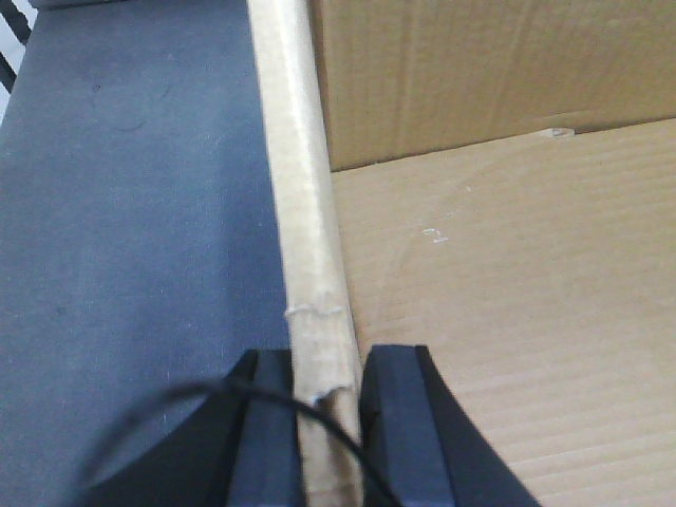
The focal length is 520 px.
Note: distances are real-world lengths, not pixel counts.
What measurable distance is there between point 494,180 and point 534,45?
0.084 metres

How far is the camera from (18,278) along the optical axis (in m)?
0.538

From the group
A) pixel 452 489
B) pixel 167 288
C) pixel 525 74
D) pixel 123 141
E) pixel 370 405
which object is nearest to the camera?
pixel 452 489

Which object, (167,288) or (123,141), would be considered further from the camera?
(123,141)

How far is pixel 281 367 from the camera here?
10.1 centimetres

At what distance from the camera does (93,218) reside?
0.579 metres

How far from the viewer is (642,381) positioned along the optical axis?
0.270 meters

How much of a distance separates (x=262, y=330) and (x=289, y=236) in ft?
1.221

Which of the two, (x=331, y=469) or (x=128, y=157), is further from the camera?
(x=128, y=157)

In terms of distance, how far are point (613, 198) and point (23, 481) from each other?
48.0cm

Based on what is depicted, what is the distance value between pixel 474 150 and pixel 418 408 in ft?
0.902

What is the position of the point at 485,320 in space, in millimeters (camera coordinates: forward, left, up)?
(285, -87, -49)

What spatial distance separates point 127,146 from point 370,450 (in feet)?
2.040

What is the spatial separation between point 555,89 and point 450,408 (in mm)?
266

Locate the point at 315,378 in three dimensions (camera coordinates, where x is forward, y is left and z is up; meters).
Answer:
(0.090, 0.002, -0.025)

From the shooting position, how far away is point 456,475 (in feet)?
0.227

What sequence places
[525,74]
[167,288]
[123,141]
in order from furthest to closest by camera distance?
1. [123,141]
2. [167,288]
3. [525,74]

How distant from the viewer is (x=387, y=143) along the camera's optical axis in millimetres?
318

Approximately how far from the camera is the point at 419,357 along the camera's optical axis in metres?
0.098

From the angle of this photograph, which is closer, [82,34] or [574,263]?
[574,263]

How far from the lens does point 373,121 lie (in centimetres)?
29.8

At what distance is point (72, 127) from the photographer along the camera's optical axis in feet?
2.165

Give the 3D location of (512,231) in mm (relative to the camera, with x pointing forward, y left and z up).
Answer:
(310, -110, -1)
